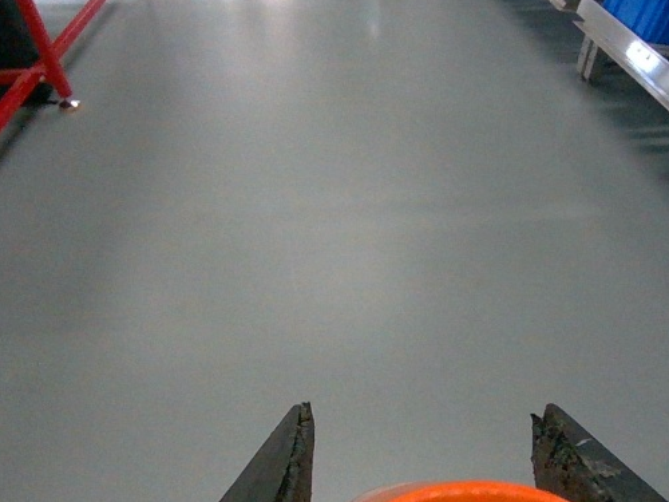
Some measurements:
> Tell me how far into the scene the surface at column 7, row 86 sits, measured from the camera. [meters]
approximately 2.23 meters
> From the surface at column 641, row 62, how far is the surface at column 38, row 111 (meters)?
approximately 2.20 meters
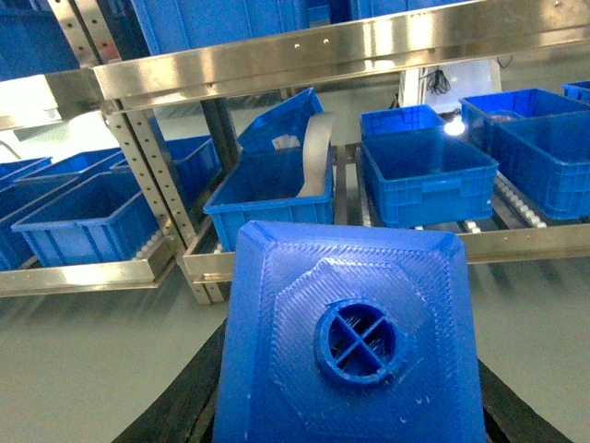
> Tell me how far into the scene the surface at column 548, row 199 sits, measured from the camera. [meters]
approximately 1.02 meters
> From the surface at column 101, row 252, how far is the surface at column 258, row 230 (meters)?
approximately 1.27 meters
